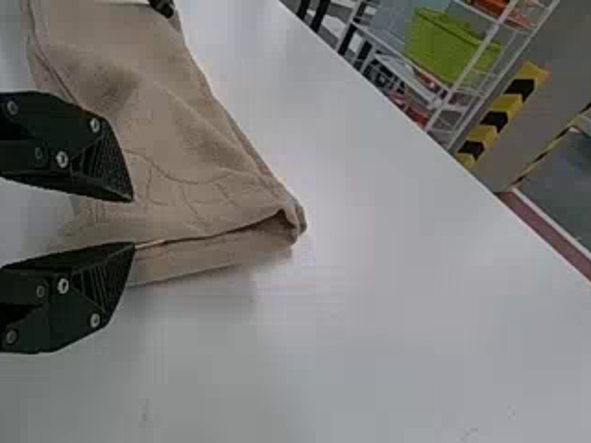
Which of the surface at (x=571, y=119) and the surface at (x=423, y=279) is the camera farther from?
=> the surface at (x=571, y=119)
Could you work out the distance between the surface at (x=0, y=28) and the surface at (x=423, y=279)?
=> 48.0cm
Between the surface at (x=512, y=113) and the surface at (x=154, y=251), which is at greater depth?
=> the surface at (x=512, y=113)
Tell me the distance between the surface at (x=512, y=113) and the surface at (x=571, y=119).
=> 60.1cm
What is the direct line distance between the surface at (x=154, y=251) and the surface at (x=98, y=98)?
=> 15.8cm
